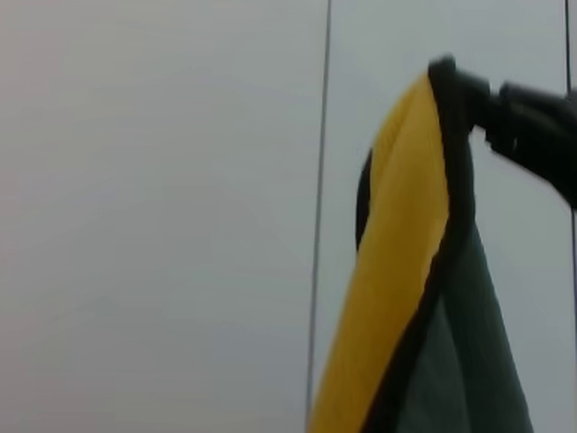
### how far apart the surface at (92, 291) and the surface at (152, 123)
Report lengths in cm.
12.3 cm

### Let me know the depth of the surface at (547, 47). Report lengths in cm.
93.3 cm

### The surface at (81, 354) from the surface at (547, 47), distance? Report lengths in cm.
60.2 cm

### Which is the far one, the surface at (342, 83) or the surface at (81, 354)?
the surface at (342, 83)

